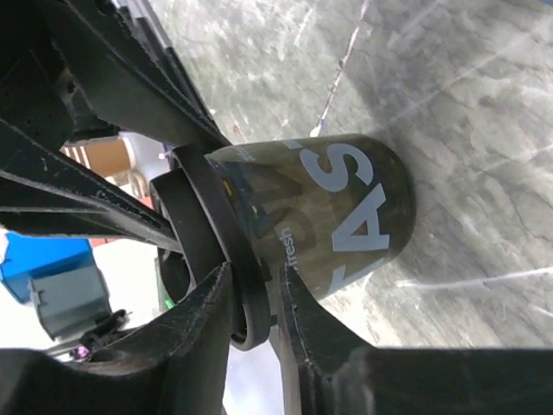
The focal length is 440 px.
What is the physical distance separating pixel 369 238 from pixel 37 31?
155 mm

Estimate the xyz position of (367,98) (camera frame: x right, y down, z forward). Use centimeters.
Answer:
(4.4, -5.2, 21.2)

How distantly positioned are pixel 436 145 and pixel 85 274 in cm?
252.2

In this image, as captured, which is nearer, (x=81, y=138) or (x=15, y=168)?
(x=15, y=168)

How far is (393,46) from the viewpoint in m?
0.189

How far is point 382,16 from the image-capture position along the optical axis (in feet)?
0.621

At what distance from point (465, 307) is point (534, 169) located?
0.238 feet

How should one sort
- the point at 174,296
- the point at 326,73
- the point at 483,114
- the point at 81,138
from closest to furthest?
1. the point at 483,114
2. the point at 174,296
3. the point at 326,73
4. the point at 81,138

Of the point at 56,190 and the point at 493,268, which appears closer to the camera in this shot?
the point at 56,190

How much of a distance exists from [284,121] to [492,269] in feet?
0.546

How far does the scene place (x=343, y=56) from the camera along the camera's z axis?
0.220 metres

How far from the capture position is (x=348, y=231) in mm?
173

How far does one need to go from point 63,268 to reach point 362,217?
2.595m

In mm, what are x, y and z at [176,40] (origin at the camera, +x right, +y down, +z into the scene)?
(-103, -172, 453)

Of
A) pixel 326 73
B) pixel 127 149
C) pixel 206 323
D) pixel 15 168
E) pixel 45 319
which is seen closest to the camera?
pixel 206 323

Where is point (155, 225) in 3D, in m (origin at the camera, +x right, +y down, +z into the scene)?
(-0.047, 0.007, 0.168)

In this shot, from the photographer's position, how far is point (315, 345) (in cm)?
8.0

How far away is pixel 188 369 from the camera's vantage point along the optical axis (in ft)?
0.257

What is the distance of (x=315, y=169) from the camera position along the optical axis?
173mm

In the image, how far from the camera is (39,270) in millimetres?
2355

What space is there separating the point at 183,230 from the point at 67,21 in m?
0.087

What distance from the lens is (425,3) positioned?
16.8 cm

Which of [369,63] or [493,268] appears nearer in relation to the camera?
[493,268]
